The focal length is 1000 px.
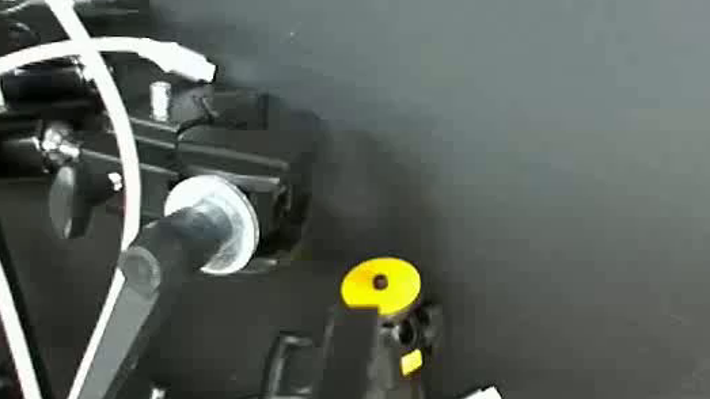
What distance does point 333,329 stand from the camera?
14.9 centimetres

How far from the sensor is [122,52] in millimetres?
412

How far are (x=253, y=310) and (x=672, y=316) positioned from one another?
0.198 meters

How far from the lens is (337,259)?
46.7cm

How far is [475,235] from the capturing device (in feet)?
1.470

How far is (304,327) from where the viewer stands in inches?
19.03

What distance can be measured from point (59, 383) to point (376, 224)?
0.191 m

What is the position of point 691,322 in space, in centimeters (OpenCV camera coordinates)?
(15.4, 5.6, 44.0)

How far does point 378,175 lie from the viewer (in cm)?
44.8

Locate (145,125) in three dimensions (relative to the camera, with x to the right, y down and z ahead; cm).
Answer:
(-7.5, -2.7, 37.7)

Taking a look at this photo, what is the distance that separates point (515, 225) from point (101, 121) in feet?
0.590

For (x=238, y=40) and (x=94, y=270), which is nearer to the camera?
(x=238, y=40)

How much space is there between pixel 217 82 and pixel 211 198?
0.376 ft

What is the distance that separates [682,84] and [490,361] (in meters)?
0.159

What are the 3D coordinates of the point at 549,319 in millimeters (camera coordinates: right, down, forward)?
(91, 56, 455)

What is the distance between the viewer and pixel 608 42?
0.405 metres

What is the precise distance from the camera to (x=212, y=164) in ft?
1.166

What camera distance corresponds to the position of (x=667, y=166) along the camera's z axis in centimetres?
41.8
